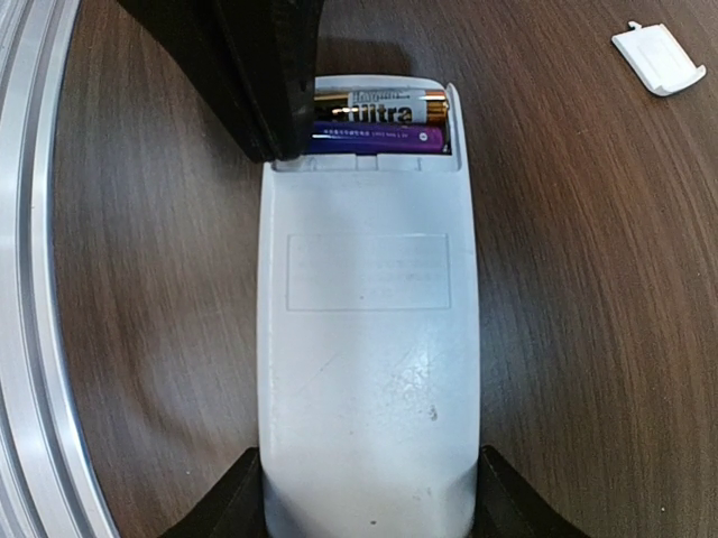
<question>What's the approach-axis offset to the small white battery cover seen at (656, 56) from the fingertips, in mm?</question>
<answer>Looks like 86mm.</answer>
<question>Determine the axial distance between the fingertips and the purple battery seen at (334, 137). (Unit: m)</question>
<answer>The purple battery seen at (334, 137): 0.037m.</answer>
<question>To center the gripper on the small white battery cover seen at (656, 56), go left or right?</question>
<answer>right</answer>
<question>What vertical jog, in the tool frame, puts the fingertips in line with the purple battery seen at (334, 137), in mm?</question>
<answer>The TCP, moving up or down in the gripper's frame to center on the purple battery seen at (334, 137), needs to go 80mm up.</answer>
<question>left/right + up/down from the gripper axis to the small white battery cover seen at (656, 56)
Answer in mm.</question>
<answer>It's 132mm right and 127mm up in the gripper's frame.</answer>
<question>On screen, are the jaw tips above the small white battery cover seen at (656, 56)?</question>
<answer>No.</answer>
